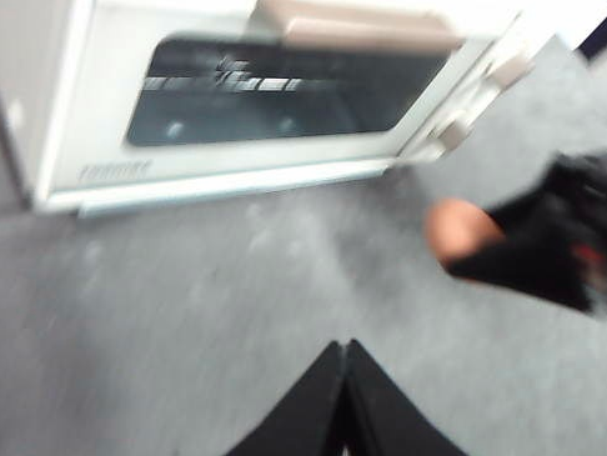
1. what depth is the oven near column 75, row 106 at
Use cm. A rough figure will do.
28
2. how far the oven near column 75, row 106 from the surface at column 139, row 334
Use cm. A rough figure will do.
14
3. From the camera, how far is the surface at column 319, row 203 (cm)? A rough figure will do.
48
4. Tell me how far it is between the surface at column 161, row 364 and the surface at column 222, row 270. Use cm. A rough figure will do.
8
